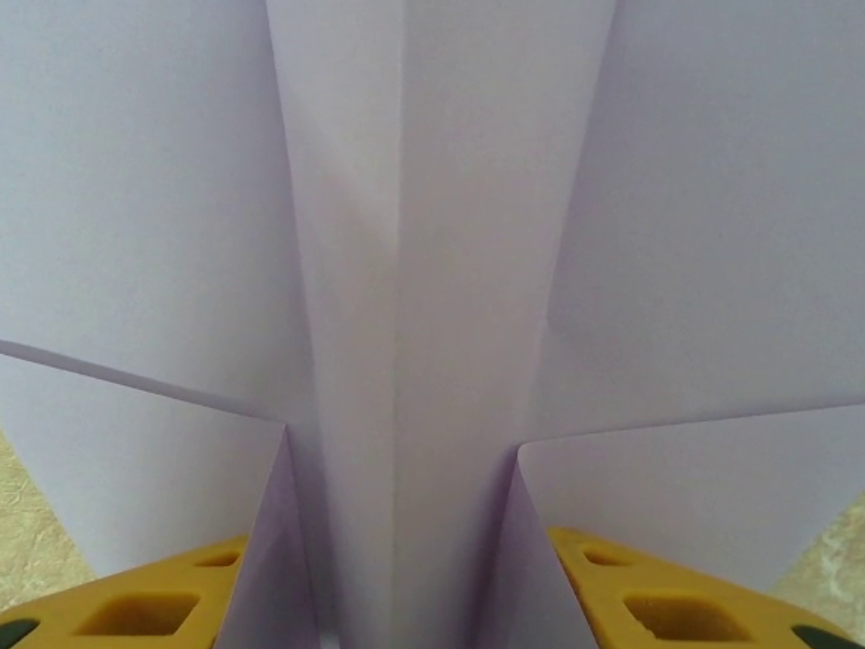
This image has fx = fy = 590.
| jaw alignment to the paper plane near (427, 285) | 0.2 centimeters to the right, 4.3 centimeters up |
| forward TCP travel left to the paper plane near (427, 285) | 0.6 centimeters |
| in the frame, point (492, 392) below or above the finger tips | above |
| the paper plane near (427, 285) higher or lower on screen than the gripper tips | higher |
